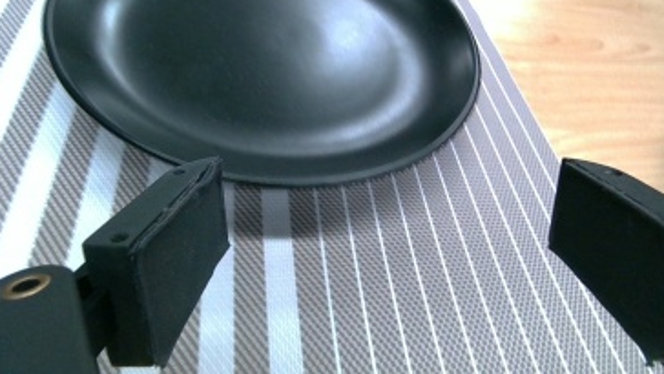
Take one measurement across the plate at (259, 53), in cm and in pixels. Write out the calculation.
Actual size ≈ 19.4 cm
Edge pixels: (51, 61), (478, 61)
Size in pixels = 478 − 51 = 427 px
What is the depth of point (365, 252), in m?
0.163
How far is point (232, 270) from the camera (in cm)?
14.7
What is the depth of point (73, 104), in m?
0.174
